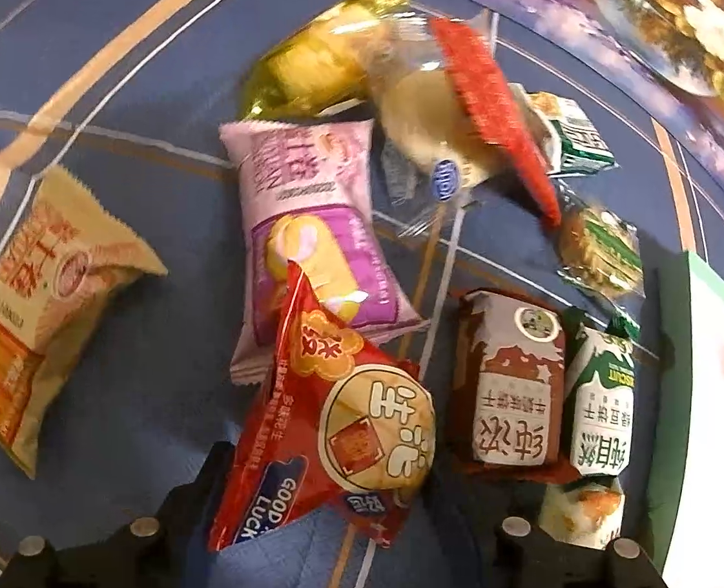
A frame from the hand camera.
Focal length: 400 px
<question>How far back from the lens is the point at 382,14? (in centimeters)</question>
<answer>I'd say 17.8 centimeters.</answer>
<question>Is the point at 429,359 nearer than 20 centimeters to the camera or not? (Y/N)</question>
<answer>Y</answer>
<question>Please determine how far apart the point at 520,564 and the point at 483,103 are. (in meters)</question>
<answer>They're about 0.119 meters apart.</answer>
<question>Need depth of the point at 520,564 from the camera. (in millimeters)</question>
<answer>Somewhere near 57 millimeters.</answer>
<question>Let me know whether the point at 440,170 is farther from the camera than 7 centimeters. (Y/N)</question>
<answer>Y</answer>
